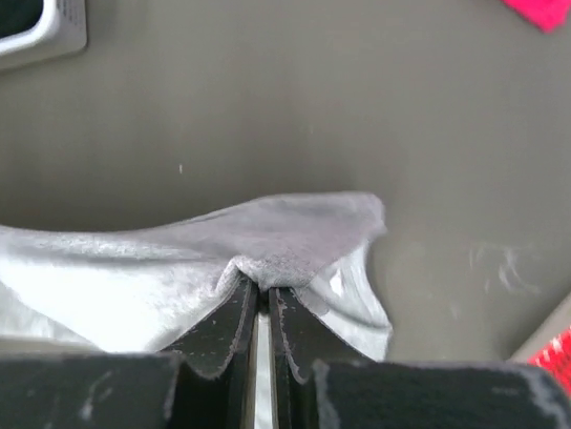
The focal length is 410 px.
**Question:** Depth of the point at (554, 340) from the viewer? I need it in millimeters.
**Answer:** 360mm

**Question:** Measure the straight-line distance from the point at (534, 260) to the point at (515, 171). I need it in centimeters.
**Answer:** 9.0cm

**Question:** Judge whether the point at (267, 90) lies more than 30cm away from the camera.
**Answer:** yes

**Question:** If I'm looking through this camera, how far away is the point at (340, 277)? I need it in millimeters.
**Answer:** 442mm

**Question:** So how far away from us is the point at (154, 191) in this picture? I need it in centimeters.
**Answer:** 51.8cm

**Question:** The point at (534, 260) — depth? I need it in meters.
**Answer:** 0.411m

